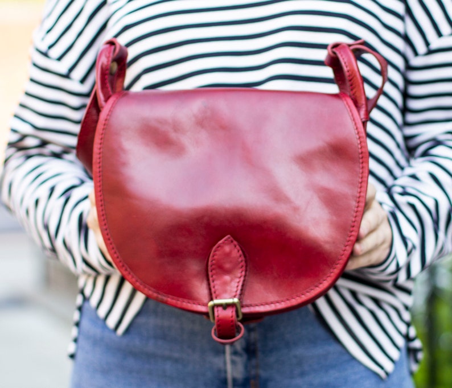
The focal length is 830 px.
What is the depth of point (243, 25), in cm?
85.7
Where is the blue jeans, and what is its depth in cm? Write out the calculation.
Position in the image: (213, 362)
Endpoints: (79, 348), (407, 365)
Size in the image = sqrt((407 - 79)**2 + (365 - 348)**2) = 328 px
Physical size ~ 34.0 cm
Depth = focal length * physical size / size in the image = 830 * 34.0 / 328 = 86.0 cm
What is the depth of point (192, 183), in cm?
74.8
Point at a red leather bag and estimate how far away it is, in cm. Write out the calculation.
Position in the image: (230, 187)
Endpoints: (95, 185), (364, 192)
Size in the image = sqrt((364 - 95)**2 + (192 - 185)**2) = 269 px
Physical size ~ 24.2 cm
Depth = focal length * physical size / size in the image = 830 * 24.2 / 269 = 74.7 cm
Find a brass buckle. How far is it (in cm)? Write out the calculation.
Position in the image: (224, 305)
Endpoints: (208, 307), (240, 306)
Size in the image = sqrt((240 - 208)**2 + (307 - 306)**2) = 32 px
Physical size ~ 2.8 cm
Depth = focal length * physical size / size in the image = 830 * 2.8 / 32 = 72.6 cm
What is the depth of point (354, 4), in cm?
85.1
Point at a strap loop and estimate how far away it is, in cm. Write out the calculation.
Position in the image: (353, 75)
Endpoints: (341, 42), (368, 119)
Size in the image = sqrt((368 - 341)**2 + (119 - 42)**2) = 82 px
Physical size ~ 7.5 cm
Depth = focal length * physical size / size in the image = 830 * 7.5 / 82 = 75.9 cm
